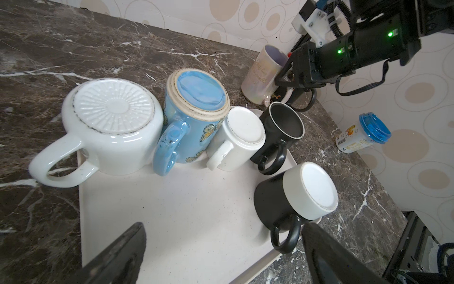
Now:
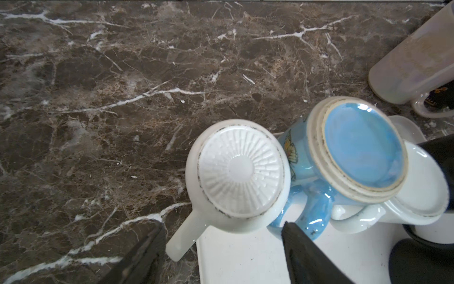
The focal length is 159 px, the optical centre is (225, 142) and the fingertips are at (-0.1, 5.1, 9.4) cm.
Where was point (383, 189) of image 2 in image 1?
[212, 111]
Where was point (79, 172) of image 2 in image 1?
out of view
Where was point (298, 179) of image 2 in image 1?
[168, 119]
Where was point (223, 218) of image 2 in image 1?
[94, 133]
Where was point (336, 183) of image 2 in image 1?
[182, 107]
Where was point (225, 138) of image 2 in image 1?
[105, 86]
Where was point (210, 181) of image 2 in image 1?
[85, 112]
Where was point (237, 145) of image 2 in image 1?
[116, 92]
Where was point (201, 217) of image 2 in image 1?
[73, 136]
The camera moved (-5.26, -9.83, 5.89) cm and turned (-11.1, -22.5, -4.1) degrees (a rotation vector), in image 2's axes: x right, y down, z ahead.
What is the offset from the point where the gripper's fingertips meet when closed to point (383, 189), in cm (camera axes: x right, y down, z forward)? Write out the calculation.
In image 1: (212, 111)
Lens distortion: small
Corrected for the turn = (212, 111) rotated by (11.1, 22.5, 4.1) degrees = (281, 76)
Disparity in y = 76 - 189 = -113 px
Pixels from centre = 76 - 142 = -66 px
Depth = (focal length * move down - pixels from centre * move ahead) / disparity = (159 * (-9.83) - (-66) * 5.89) / (-113) = (-1562.97 - (-388.74)) / (-113) = -1174.23 / (-113) = 10.4 cm
Right of the camera: about 10.4 cm
Down from the camera: about 2.9 cm
Offset = (right, down, depth) - fingertips = (10.4, 2.9, 10.4) - (-0.1, 5.1, 9.4) = (10.5, -2.2, 1.0) cm
Between the fingers? no
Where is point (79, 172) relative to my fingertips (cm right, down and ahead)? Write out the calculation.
In image 1: out of view, so can't triangulate
Depth by eye: about 19.9 cm
Right of the camera: about -18.3 cm
Down from the camera: about 3.5 cm
Offset = (right, down, depth) - fingertips = (-18.3, 3.5, 19.9) - (-0.1, 5.1, 9.4) = (-18.2, -1.6, 10.5) cm
Between the fingers? no
